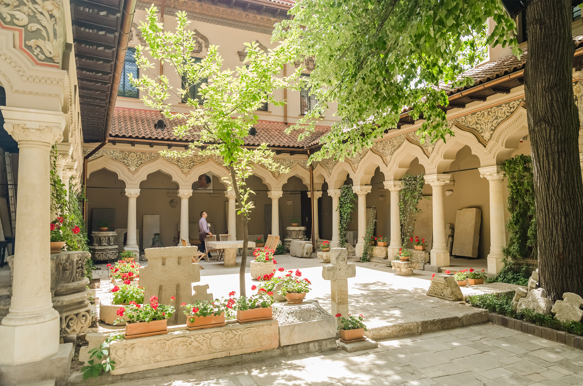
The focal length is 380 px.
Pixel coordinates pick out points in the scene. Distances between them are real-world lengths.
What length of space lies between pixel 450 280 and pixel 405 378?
332 centimetres

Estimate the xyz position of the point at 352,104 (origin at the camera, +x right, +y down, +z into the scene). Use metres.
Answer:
(0.95, -1.38, 5.84)

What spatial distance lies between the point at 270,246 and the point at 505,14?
9.04 metres

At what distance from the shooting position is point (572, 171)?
5.32m

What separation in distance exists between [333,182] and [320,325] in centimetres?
989

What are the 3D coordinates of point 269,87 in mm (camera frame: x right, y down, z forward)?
(-322, -1528, 5445)

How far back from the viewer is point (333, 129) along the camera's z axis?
7.60 m

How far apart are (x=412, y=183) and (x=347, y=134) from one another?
15.2 feet

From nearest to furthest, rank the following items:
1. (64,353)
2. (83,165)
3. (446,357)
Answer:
1. (64,353)
2. (446,357)
3. (83,165)

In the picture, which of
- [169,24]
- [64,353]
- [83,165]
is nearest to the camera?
[64,353]

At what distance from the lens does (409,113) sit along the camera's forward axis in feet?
23.4

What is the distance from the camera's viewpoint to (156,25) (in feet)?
17.5

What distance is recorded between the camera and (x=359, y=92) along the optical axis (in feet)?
18.6

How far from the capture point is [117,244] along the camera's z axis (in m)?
13.2

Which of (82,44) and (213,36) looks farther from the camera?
(213,36)

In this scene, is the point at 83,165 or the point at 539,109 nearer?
the point at 539,109

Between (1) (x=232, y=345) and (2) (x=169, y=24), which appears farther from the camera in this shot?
(2) (x=169, y=24)

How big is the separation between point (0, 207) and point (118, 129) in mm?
4591

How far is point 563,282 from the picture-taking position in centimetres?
527

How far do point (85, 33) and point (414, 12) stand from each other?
4268mm

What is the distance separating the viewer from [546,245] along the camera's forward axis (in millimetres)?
5457

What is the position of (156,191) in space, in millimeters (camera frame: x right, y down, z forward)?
(-5609, -66, 15602)

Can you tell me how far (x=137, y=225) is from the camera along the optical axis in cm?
1503
